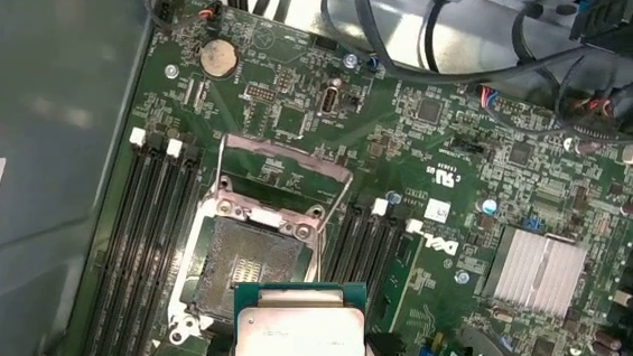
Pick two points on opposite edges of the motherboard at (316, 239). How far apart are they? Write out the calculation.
Physical size ≈ 31.1 cm
Edges: (109, 183), (619, 321)
Size in the image = √((619 − 109)² + (321 − 183)²) = 528 px
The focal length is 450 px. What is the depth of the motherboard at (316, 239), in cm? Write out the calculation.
Depth = focal length × physical size / size in the image = 450 × 31.1 / 528 = 26.5 cm
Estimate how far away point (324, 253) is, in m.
0.258
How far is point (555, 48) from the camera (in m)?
0.267
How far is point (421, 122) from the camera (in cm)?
25.5
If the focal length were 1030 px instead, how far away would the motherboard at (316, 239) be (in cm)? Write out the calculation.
Depth = focal length × physical size / size in the image = 1030 × 31.1 / 528 = 60.7 cm
